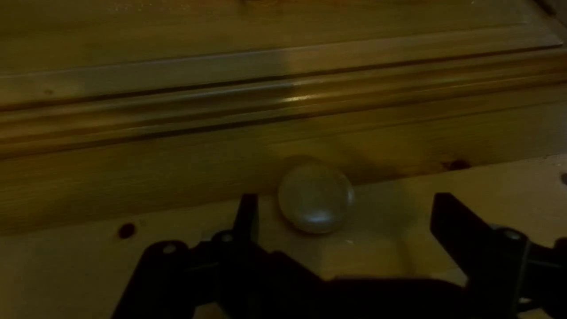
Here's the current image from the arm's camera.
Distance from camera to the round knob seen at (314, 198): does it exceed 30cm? No.
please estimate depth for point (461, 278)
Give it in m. Roughly 0.181m.
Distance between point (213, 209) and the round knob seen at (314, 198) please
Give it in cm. Roughly 6.2cm.
